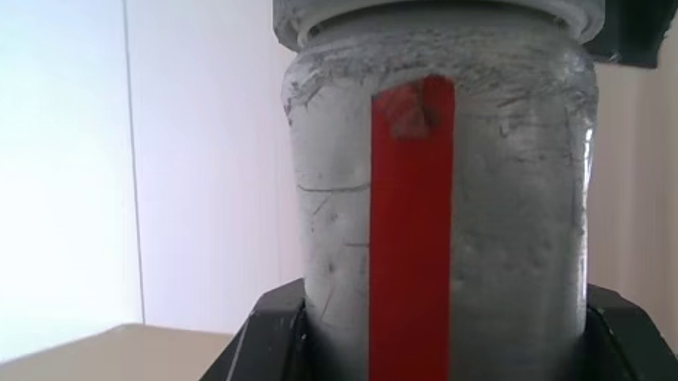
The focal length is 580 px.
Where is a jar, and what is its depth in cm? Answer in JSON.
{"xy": [436, 276], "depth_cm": 6.6}
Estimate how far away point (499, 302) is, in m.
0.067
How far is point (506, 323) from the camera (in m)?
0.067
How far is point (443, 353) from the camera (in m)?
0.067
